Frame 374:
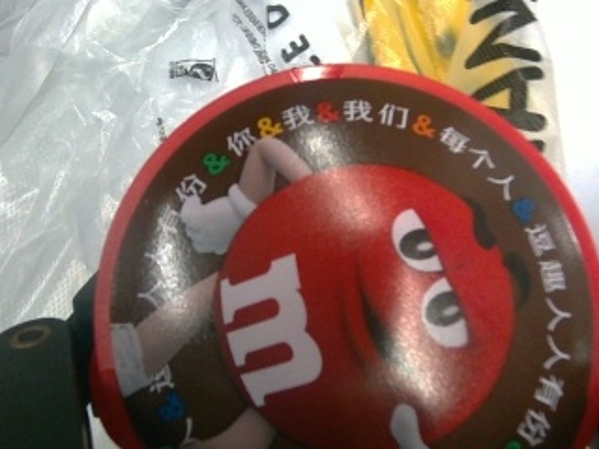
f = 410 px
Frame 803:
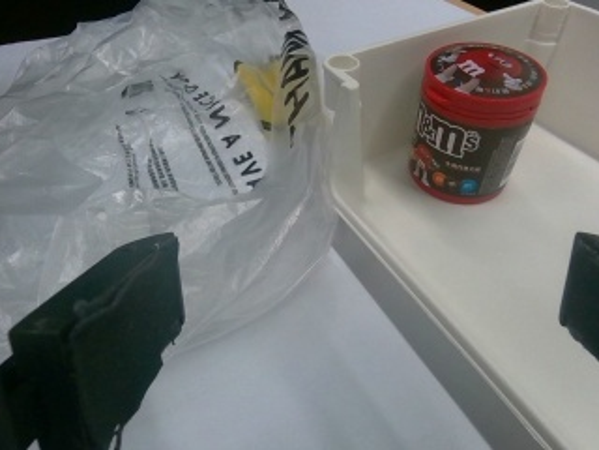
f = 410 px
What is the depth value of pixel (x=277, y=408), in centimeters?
17.5

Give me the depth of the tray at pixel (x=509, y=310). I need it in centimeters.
19.7

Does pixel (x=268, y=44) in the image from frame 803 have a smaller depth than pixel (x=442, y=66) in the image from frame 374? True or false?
False

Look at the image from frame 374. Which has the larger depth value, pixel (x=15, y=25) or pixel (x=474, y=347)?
pixel (x=15, y=25)

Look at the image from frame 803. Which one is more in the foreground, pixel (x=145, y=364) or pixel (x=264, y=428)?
pixel (x=145, y=364)

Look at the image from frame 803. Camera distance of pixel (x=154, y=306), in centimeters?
7.6

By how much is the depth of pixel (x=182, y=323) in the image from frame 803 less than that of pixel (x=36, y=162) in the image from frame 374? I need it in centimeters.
3.7

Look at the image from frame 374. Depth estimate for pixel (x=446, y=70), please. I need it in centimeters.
16.3

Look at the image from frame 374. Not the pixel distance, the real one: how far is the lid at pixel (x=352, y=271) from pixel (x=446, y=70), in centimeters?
14.5

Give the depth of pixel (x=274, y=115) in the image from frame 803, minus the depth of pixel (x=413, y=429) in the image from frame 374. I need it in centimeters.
24.4

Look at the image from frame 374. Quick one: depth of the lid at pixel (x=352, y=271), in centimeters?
4.5

